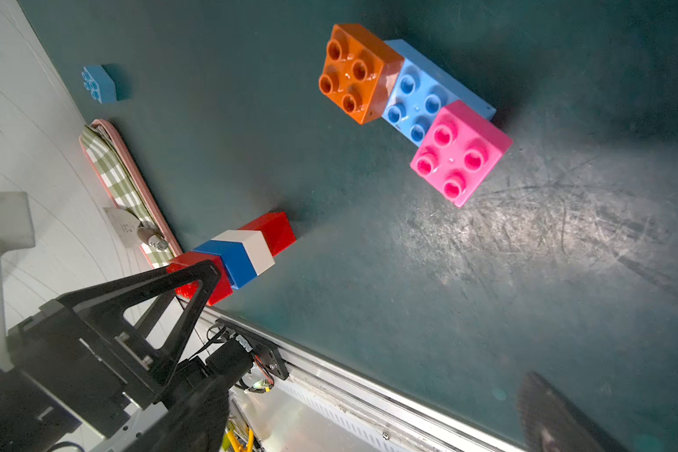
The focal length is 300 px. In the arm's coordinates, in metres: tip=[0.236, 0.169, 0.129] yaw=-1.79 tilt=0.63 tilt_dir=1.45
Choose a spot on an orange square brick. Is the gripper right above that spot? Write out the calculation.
Orange square brick: pixel (363, 64)
Going straight down, the gripper lands at: (485, 229)
Offset right in the image ≈ -0.058 m
Offset up in the image ≈ 0.082 m
Image right, in the arm's axes = (cos(yaw), sin(yaw)) = (cos(-1.79), sin(-1.79)) = (-0.217, -0.976)
Image up, in the arm's axes = (-sin(yaw), cos(yaw)) = (0.976, -0.217)
Move = offset right · image right + offset up · image up = -0.058 · (-0.217, -0.976) + 0.082 · (0.976, -0.217) = (0.093, 0.039) m
Goal = tip + move = (0.236, 0.169) + (0.093, 0.039) = (0.329, 0.208) m
Length of the move = √(0.093² + 0.039²) = 0.101 m
Lined up (within 0.02 m)? 0.101 ≥ 0.02, so no
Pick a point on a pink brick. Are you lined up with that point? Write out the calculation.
Pink brick: pixel (464, 145)
Going straight down, the gripper lands at: (485, 229)
Offset right in the image ≈ -0.008 m
Offset up in the image ≈ 0.055 m
Image right, in the arm's axes = (cos(yaw), sin(yaw)) = (cos(-1.79), sin(-1.79)) = (-0.217, -0.976)
Image up, in the arm's axes = (-sin(yaw), cos(yaw)) = (0.976, -0.217)
Move = offset right · image right + offset up · image up = -0.008 · (-0.217, -0.976) + 0.055 · (0.976, -0.217) = (0.055, -0.004) m
Goal = tip + move = (0.236, 0.169) + (0.055, -0.004) = (0.291, 0.165) m
Length of the move = √(0.055² + (-0.004)²) = 0.055 m
Lined up (within 0.02 m)? 0.055 ≥ 0.02, so no
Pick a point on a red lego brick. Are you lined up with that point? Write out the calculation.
Red lego brick: pixel (275, 226)
Going straight down, the gripper lands at: (485, 229)
Offset right in the image ≈ -0.183 m
Offset up in the image ≈ -0.053 m
Image right, in the arm's axes = (cos(yaw), sin(yaw)) = (cos(-1.79), sin(-1.79)) = (-0.217, -0.976)
Image up, in the arm's axes = (-sin(yaw), cos(yaw)) = (0.976, -0.217)
Move = offset right · image right + offset up · image up = -0.183 · (-0.217, -0.976) + (-0.053) · (0.976, -0.217) = (-0.012, 0.190) m
Goal = tip + move = (0.236, 0.169) + (-0.012, 0.190) = (0.224, 0.359) m
Length of the move = √((-0.012)² + 0.190²) = 0.190 m
Lined up (within 0.02 m)? 0.190 ≥ 0.02, so no
